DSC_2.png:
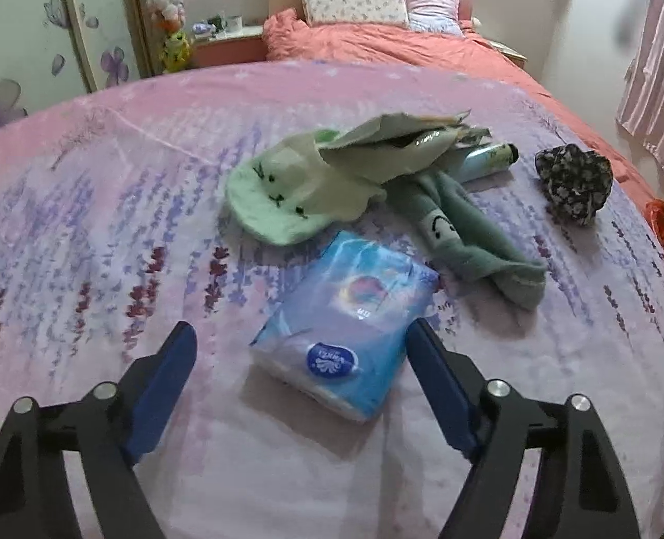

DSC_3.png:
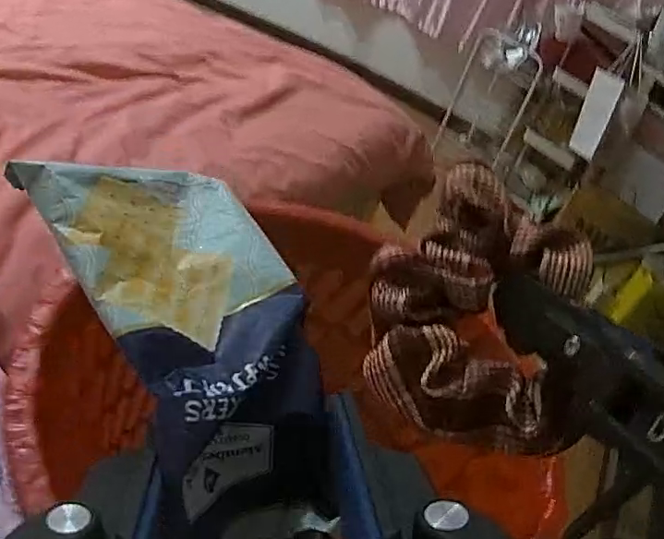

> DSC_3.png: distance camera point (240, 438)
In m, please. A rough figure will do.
0.10 metres
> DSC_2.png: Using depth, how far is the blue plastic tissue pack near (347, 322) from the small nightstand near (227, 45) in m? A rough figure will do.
1.94 metres
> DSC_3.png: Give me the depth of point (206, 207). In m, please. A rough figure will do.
0.12 metres
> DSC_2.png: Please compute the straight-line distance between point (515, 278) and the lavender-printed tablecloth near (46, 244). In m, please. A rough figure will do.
0.31 metres
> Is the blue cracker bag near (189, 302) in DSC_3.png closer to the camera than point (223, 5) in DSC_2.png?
yes
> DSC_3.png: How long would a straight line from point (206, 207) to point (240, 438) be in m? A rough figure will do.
0.05 metres
